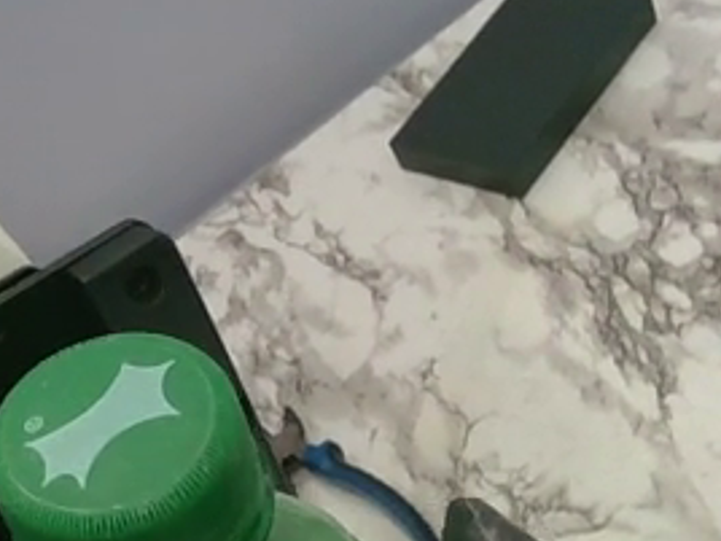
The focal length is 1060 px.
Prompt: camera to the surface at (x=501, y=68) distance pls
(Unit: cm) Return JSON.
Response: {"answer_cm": 71.2}

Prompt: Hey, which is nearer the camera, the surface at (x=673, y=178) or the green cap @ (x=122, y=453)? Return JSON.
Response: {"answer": "green cap @ (x=122, y=453)"}

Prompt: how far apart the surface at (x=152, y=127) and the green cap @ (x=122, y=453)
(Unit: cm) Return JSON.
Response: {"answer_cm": 69.9}

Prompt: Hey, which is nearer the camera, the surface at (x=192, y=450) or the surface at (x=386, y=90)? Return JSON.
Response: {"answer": "surface at (x=192, y=450)"}

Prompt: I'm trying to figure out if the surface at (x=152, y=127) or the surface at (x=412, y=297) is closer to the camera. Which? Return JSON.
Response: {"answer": "surface at (x=412, y=297)"}

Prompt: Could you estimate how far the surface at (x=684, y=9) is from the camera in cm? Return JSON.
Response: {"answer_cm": 71.5}

